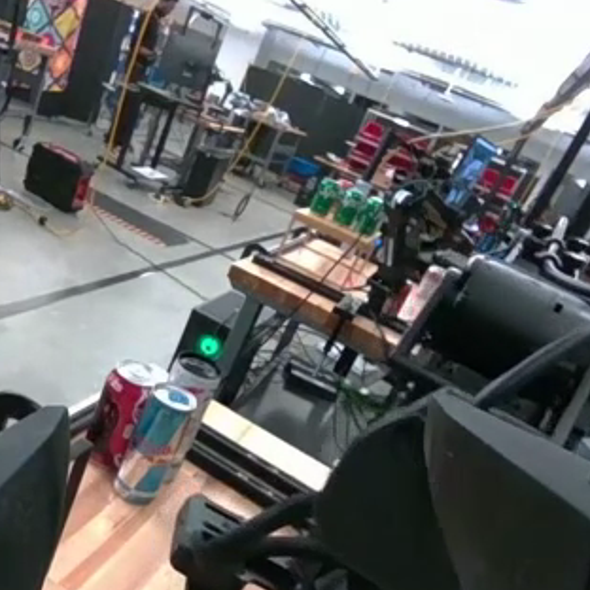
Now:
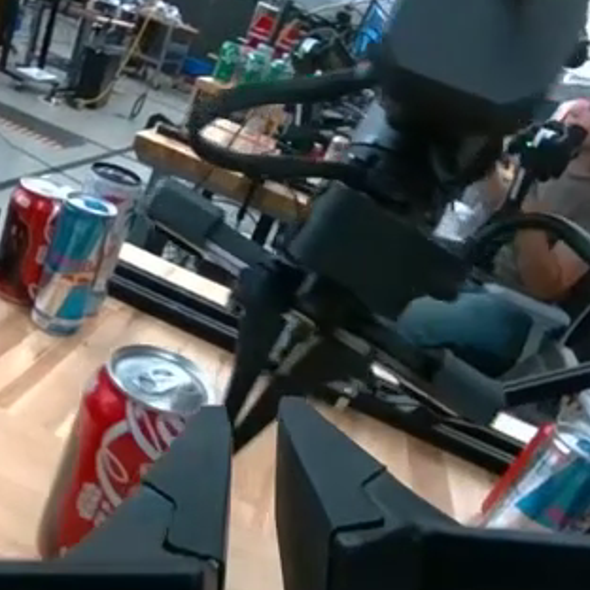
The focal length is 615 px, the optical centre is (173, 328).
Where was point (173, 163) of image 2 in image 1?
[264, 293]
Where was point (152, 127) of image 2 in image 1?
[248, 256]
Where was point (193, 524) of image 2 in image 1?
on the gripper
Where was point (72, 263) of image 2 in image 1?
[153, 447]
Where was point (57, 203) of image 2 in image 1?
[146, 390]
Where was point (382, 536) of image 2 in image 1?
on the gripper
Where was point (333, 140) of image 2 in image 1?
[426, 275]
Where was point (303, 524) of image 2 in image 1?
on the gripper
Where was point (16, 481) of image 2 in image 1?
out of view
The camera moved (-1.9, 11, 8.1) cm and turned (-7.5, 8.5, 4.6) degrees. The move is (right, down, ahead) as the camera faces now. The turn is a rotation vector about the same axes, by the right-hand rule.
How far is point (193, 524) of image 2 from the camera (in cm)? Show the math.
Match in image 1: it moves with the camera, so can't triangulate
Estimated depth ~ 6.4 cm
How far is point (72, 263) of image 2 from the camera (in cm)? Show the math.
Match in image 1: (153, 447)
Lens distortion: small
Corrected for the turn = (153, 447) rotated by (7.5, -8.5, -4.6) degrees = (68, 371)
Parallax in y = 371 - 263 = 108 px
Pixels from centre = 371 - 328 = 43 px
Depth = (focal length * move down - pixels from centre * move ahead) / parallax = (615 * 11 - 43 * 8.1) / 108 = (6765 - 348.3) / 108 = 6416.7 / 108 = 59.4 cm
